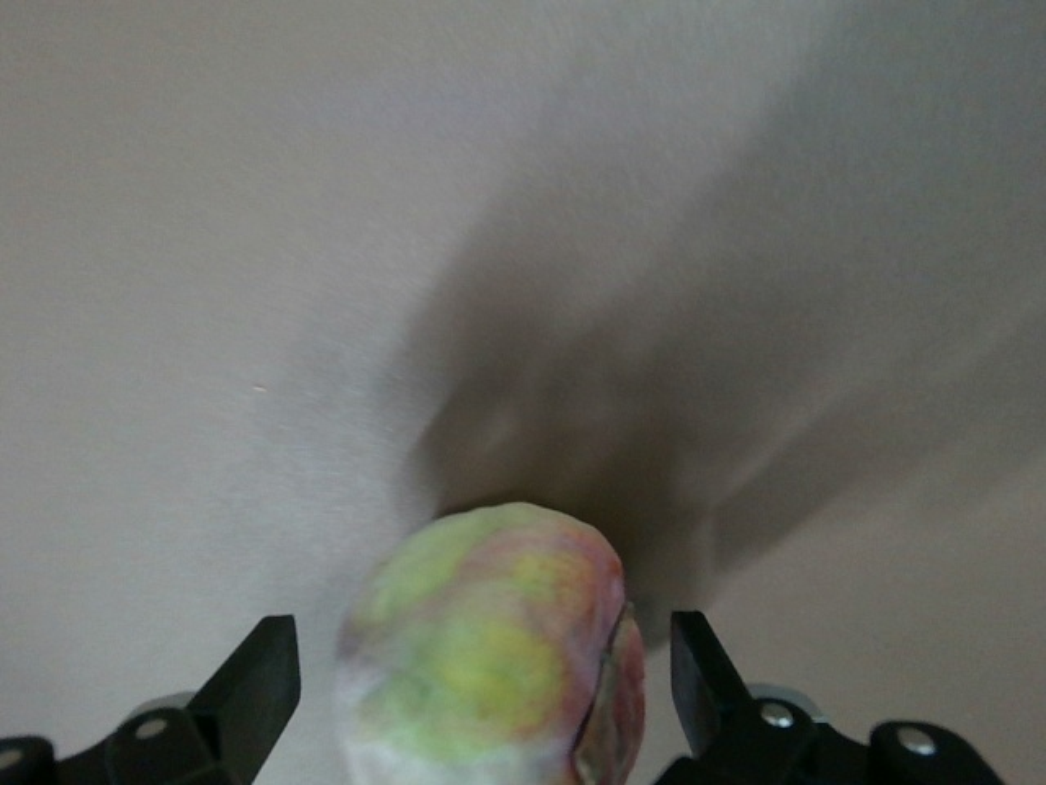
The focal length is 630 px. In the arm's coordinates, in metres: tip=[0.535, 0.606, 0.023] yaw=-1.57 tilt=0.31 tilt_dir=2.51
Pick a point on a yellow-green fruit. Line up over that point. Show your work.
Yellow-green fruit: at (491, 656)
Where the gripper would land: (502, 575)
Offset right in the image ≈ 0.011 m
Offset up in the image ≈ 0.026 m, after correcting for the viewing angle (in raw pixels, the point is below the landing spot)
Image right, in the arm's axes = (cos(yaw), sin(yaw)) = (cos(-1.57), sin(-1.57)) = (0.001, -1.000)
Image up, in the arm's axes = (-sin(yaw), cos(yaw)) = (1.000, 0.001)
Move = offset right * image right + offset up * image up = 0.011 * (0.001, -1.000) + 0.026 * (1.000, 0.001) = (0.026, -0.011) m
Goal = tip + move = (0.535, 0.606) + (0.026, -0.011) = (0.561, 0.595) m
Distance to move = sqrt(0.026^2 + (-0.011)^2) = 0.028 m
Lined up to begin with (within 0.02 m)? 0.028 >= 0.02, so no
